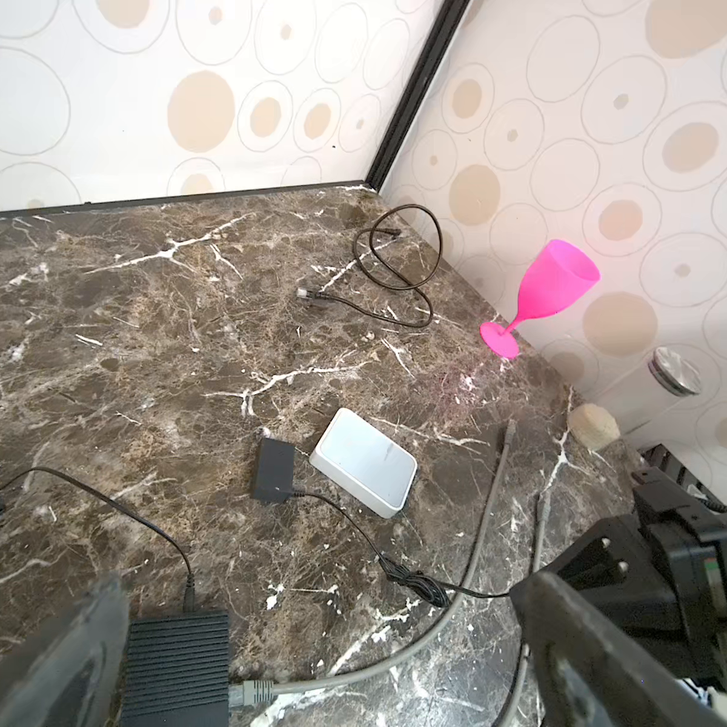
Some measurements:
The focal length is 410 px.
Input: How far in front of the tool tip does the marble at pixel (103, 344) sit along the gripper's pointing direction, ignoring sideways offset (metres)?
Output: approximately 0.32m
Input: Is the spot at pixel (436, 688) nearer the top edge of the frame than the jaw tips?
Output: no
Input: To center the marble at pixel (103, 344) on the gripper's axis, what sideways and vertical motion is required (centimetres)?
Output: left 22cm and down 8cm
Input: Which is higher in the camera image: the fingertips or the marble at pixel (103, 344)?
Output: the marble at pixel (103, 344)
